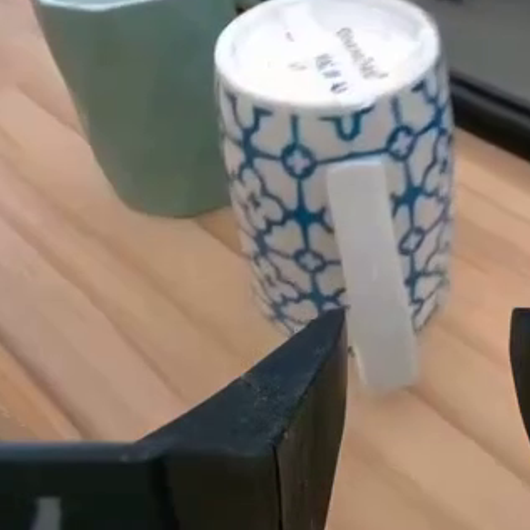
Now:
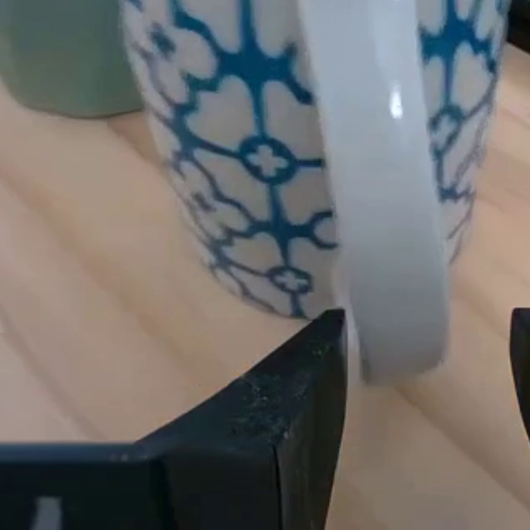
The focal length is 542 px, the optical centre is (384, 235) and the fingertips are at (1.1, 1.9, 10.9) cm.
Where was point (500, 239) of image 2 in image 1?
[479, 290]
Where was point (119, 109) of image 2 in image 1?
[201, 209]
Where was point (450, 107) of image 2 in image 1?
[415, 228]
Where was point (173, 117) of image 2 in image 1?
[255, 235]
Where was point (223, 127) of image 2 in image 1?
[285, 243]
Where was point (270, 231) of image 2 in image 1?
[310, 299]
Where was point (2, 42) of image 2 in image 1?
[124, 176]
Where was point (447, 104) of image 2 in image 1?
[412, 227]
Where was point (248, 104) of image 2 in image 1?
[300, 233]
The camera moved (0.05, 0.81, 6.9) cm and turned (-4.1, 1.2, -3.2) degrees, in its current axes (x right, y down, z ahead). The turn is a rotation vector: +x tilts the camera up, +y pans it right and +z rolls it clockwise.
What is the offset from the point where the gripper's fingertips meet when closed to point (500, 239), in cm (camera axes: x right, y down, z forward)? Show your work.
Same point in image 1: (479, 290)
Lens distortion: small
Corrected for the turn = (479, 290) rotated by (4.1, -1.2, 3.2) degrees = (465, 256)
Disparity in x = 465 - 500 = -35 px
Pixels from centre = 465 - 384 = 81 px
Depth = (focal length * move right - pixels from centre * move ahead) / disparity = (542 * 0.05 - 81 * 6.9) / (-35) = (27.1 - 558.9) / (-35) = -531.8 / (-35) = 15.2 cm
Right of the camera = (x - centre x) * depth / focal length = (500 - 384) * 15.2 / 542 = 3.3 cm
Down from the camera = (y - centre y) * depth / focal length = (239 - 235) * 15.2 / 542 = 0.1 cm
Offset = (right, down, depth) - fingertips = (3.3, 0.1, 15.2) - (1.1, 1.9, 10.9) = (2.2, -1.8, 4.3) cm
Between the fingers? no
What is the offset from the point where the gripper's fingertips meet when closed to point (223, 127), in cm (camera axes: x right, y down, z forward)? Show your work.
Same point in image 1: (285, 243)
Lens distortion: small
Corrected for the turn = (285, 243) rotated by (4.1, -1.2, 3.2) degrees = (274, 198)
Disparity in y = 198 - 127 = 71 px
Pixels from centre = 198 - 235 = -37 px
Depth = (focal length * move down - pixels from centre * move ahead) / disparity = (542 * 0.81 - (-37) * 6.9) / 71 = (439.02 - (-255.3)) / 71 = 694.32 / 71 = 9.8 cm
Right of the camera = (x - centre x) * depth / focal length = (223 - 384) * 9.8 / 542 = -2.9 cm
Down from the camera = (y - centre y) * depth / focal length = (127 - 235) * 9.8 / 542 = -2.0 cm
Offset = (right, down, depth) - fingertips = (-2.9, -2.0, 9.8) - (1.1, 1.9, 10.9) = (-4.0, -3.9, -1.1) cm
Between the fingers? no
